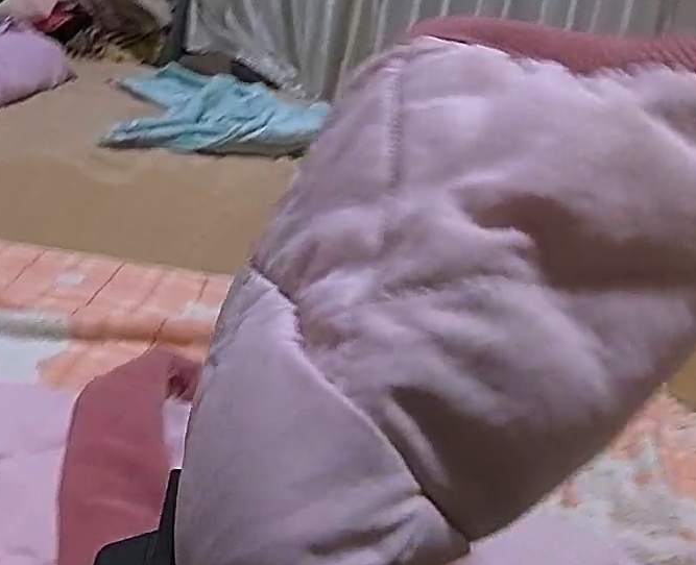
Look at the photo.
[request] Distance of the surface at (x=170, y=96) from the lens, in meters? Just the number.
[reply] 1.251
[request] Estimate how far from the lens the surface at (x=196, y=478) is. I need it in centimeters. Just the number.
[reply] 8.1
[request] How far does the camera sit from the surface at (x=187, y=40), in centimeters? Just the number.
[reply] 237.3
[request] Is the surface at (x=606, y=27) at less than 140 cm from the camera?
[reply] No.
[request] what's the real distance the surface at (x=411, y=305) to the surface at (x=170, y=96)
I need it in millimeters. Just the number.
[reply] 1293
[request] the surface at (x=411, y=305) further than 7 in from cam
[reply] No.
